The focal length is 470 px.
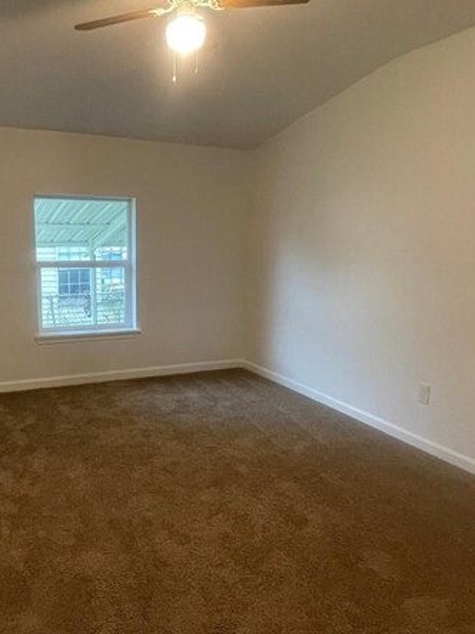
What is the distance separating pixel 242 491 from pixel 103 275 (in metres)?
2.62

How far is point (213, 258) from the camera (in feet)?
16.0

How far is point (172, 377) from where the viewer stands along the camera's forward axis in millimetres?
4690

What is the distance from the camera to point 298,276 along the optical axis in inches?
173

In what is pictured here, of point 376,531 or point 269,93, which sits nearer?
point 376,531

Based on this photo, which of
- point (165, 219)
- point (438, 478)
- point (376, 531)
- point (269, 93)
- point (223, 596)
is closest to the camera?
point (223, 596)

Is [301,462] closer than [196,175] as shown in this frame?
Yes

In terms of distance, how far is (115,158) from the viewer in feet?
13.8

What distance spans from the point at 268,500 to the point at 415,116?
2.51 metres

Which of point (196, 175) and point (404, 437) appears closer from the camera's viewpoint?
point (404, 437)

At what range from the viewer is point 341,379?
396cm

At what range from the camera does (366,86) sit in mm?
3588

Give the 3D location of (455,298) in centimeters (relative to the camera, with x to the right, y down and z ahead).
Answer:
(123, -10, 311)

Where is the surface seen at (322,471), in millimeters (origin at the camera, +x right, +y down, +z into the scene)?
(460, 919, 2911)

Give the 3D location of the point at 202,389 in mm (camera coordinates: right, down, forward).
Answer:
(-369, 677, 4331)

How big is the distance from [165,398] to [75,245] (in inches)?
64.6

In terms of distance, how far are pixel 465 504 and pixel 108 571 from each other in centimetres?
188

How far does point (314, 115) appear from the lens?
409 cm

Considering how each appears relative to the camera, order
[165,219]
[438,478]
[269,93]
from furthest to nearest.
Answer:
1. [165,219]
2. [269,93]
3. [438,478]

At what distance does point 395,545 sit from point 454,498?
0.65 m

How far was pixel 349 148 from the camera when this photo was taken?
3.76 metres

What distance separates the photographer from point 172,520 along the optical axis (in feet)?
7.35

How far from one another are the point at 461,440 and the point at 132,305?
2868 mm
